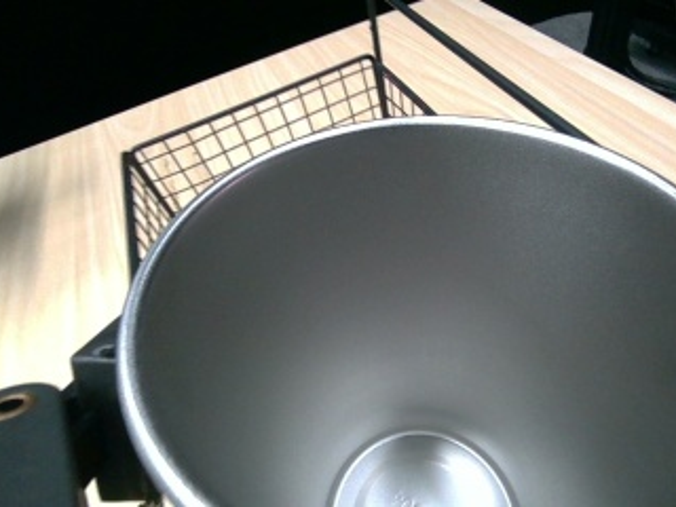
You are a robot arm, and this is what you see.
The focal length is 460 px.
The photo places pixel (440, 110) at a depth of 346 millimeters.
The photo places pixel (649, 79) at a depth of 1349 millimeters.
The photo places pixel (5, 210) at a depth of 380 millimeters.
The photo places pixel (9, 66) at a depth of 767 millimeters.
The photo places pixel (412, 70) at a depth of 391 millimeters.
The photo places pixel (136, 256) at a depth of 189 millimeters.
The camera depth at pixel (17, 155) is 436 millimeters.
